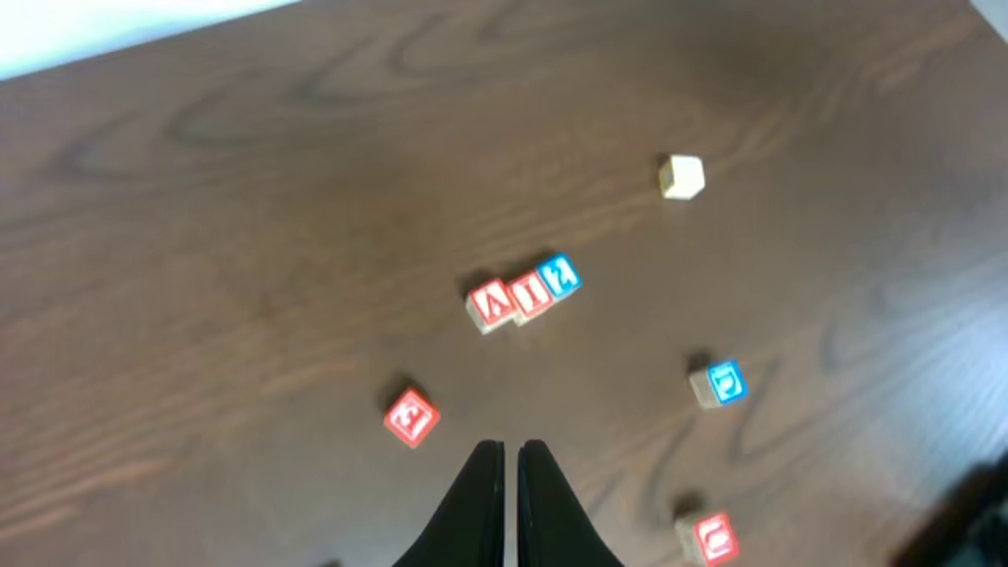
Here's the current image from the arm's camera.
Estimate the camera's range to the block at pixel x=411, y=418.
Approx. 14.6 inches.
Could a parallel gripper set to 2 inches close around the block at pixel x=411, y=418? True or false?
True.
